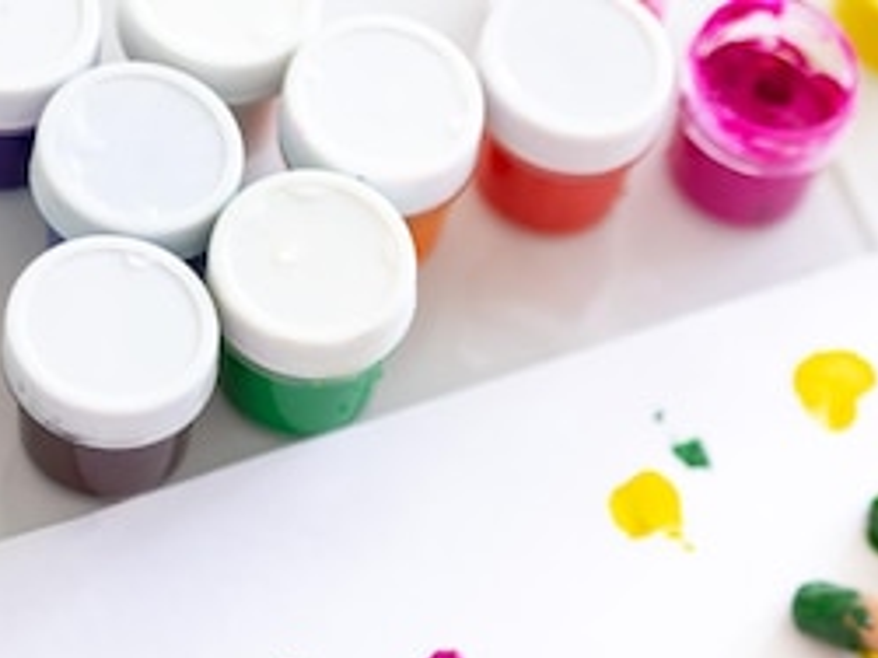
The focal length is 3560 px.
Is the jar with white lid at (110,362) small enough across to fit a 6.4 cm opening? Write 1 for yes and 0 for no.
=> 1
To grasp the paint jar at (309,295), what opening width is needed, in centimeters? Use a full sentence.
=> The real-world width of the paint jar at (309,295) is close to 3.8 cm.
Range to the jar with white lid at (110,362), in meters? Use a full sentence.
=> In this image, the depth of the jar with white lid at (110,362) is roughly 0.640 m.
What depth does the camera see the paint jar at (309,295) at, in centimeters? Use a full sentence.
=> Relative to the camera, the paint jar at (309,295) sits at a depth of 65.4 cm.
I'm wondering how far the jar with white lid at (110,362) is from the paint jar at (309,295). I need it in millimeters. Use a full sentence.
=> The estimated distance from the jar with white lid at (110,362) to the paint jar at (309,295) is 39 mm.
